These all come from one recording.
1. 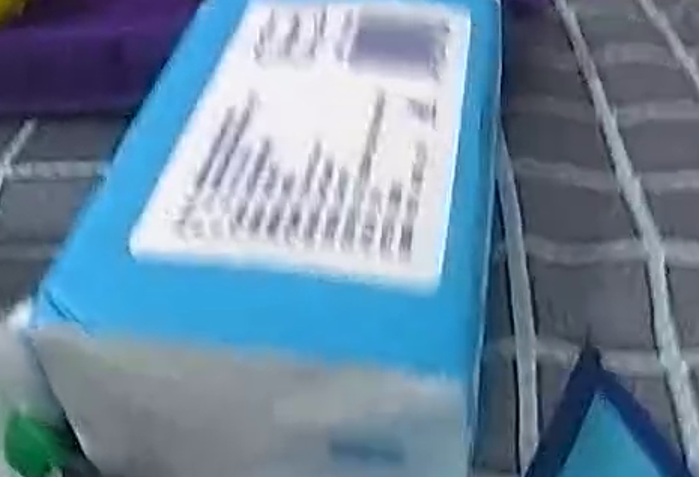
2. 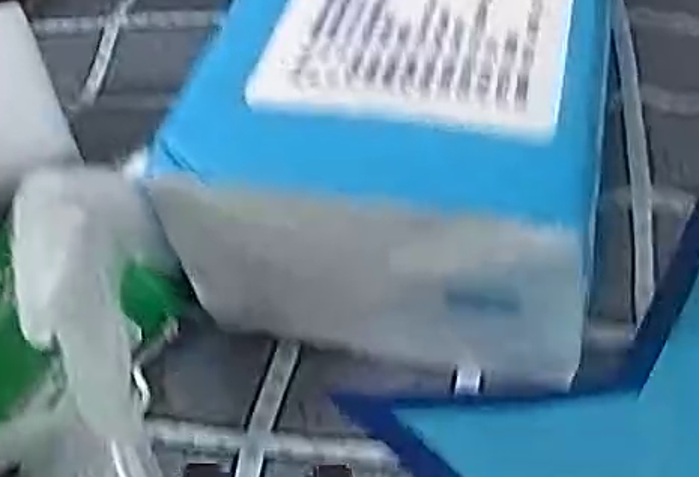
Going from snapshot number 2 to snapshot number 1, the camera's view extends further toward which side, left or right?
Right.

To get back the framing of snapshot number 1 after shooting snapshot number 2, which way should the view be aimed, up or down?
Up.

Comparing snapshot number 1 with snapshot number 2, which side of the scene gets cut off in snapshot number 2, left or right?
Right.

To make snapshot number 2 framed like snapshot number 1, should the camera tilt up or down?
Up.

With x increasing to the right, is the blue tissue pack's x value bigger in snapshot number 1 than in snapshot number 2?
No.

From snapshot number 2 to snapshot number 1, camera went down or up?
Up.

